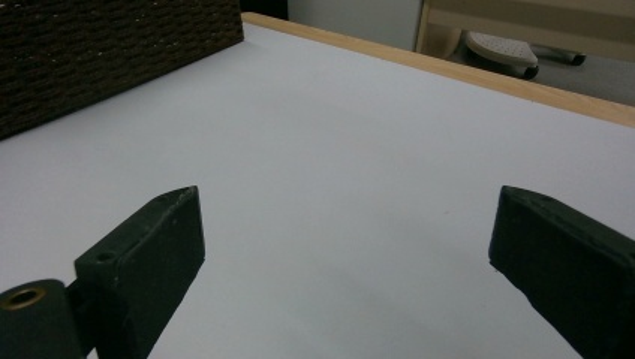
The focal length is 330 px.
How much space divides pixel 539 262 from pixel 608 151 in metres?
0.319

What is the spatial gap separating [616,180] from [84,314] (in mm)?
371

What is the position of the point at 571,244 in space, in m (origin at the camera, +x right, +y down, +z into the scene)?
(0.055, 0.014, 0.070)

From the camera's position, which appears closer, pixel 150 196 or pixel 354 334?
pixel 354 334

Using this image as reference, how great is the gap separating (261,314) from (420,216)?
0.139m

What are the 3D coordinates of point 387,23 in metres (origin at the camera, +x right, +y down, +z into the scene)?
(0.317, -0.706, 1.465)

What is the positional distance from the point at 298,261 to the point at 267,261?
0.022 meters

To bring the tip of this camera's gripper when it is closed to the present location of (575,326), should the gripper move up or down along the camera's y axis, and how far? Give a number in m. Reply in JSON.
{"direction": "down", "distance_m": 0.026}

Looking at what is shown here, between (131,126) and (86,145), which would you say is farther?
(131,126)

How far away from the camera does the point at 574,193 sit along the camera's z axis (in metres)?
0.268

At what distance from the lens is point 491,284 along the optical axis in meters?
0.211

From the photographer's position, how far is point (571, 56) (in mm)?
1787

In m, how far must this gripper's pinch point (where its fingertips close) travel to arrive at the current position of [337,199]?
0.160

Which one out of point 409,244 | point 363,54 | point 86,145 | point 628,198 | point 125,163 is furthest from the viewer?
point 363,54

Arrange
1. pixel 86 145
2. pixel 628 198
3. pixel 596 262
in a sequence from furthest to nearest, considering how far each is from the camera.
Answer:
pixel 86 145 > pixel 628 198 > pixel 596 262

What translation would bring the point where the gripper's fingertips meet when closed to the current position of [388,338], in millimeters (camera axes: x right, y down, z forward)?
(33, 87, 77)

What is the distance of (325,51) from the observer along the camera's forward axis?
497 mm

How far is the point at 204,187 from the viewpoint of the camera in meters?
0.287

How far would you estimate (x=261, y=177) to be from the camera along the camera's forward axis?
294 mm

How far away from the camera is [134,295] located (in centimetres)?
6.5

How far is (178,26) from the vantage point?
440 mm

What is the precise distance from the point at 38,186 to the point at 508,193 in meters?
0.369

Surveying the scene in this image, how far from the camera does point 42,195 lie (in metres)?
0.286

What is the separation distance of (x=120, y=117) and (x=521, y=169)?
426 millimetres

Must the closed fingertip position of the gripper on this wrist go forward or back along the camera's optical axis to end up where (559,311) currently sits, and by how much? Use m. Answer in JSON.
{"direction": "back", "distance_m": 0.038}

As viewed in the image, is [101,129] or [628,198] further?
[101,129]

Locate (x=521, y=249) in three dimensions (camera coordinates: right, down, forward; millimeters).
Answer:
(53, 18, 84)
